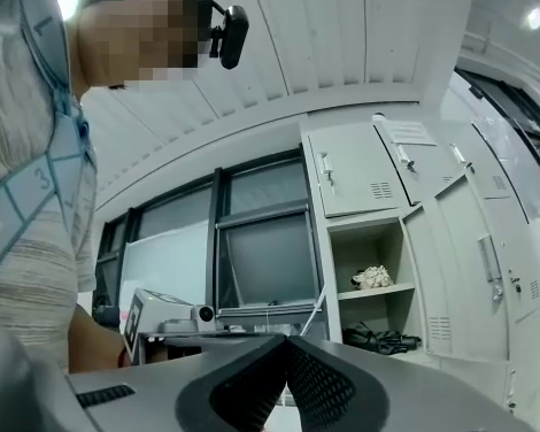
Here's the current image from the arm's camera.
Q: What's the camera depth reading for the cloth near (375, 276)?
A) 755 mm
B) 1218 mm
C) 469 mm
A: C)
Q: Depth check: is the surface at (445, 226) in front of the surface at (240, 298) from the camera's point of view?
A) No
B) Yes
A: B)
Q: Quick one: depth of the surface at (349, 206)?
A) 339 mm
B) 820 mm
C) 527 mm
D) 218 mm
A: C)
Q: 400 mm — is the surface at (365, 202) closer than that to the camera?
A) No
B) Yes
A: A)
